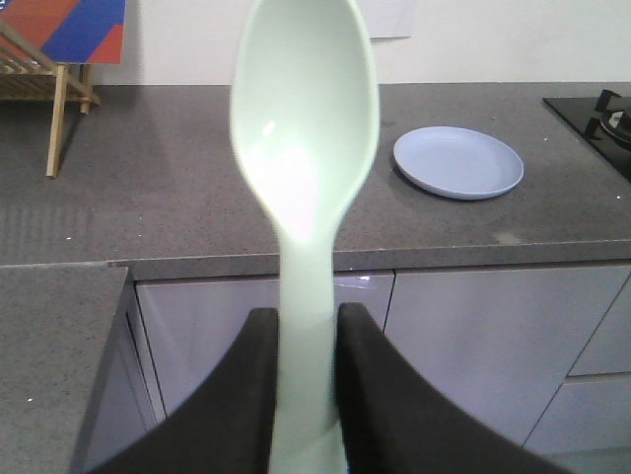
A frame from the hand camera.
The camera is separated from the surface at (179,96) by 43.8 in.
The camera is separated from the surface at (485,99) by 45.3 in.
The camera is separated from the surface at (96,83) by 45.0 in.
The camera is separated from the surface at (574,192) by 34.0 in.
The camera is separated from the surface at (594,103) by 45.1 in.
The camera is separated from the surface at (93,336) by 23.2 in.
